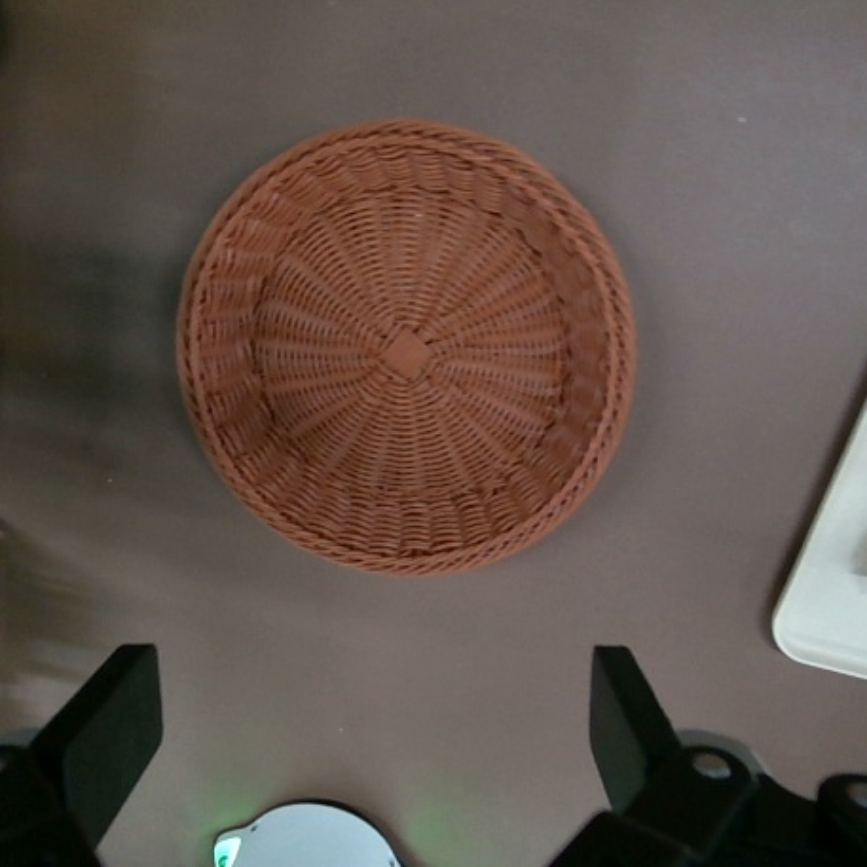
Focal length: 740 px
**Question:** Robot, is the round reddish-brown wicker basket seen at [406, 344] under 0.77 m from your finger tips? (yes/no)
**Answer:** yes

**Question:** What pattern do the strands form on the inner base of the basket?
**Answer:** The strands form a woven pattern with ribs radiating outward from the centre.

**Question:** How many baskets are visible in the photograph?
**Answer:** There is one basket visible.

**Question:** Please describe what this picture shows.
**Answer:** The picture shows an empty, round, reddish-brown woven container on a greyish-brown surface, with part of a white object at the right edge, a rounded pale object with a green light at the bottom edge, and black gripper fingers in the lower corners.

